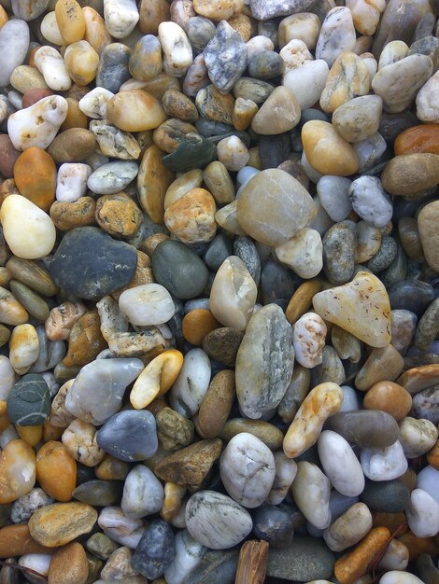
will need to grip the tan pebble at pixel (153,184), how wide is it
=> Approx. 1.9 centimetres.
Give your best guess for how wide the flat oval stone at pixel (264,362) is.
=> Approx. 2.9 centimetres.
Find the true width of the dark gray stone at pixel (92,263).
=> Approx. 3.8 centimetres.
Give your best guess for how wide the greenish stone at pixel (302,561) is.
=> Approx. 2.3 centimetres.
